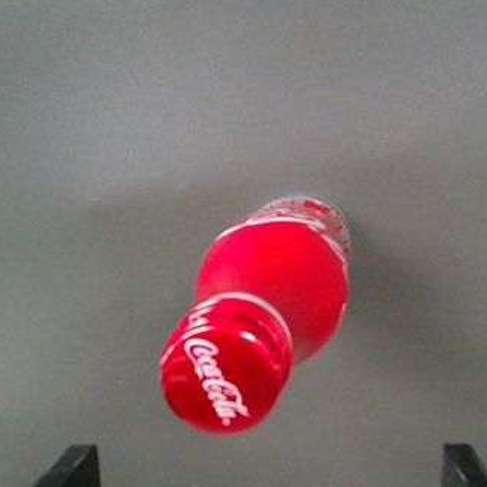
The off-center distance of the coke bottle seen at (272, 276) from the gripper centerline is 0.2 centimeters right.
In the pointing direction, the distance still to close between the jaws and the coke bottle seen at (272, 276) is 1.0 centimeters.
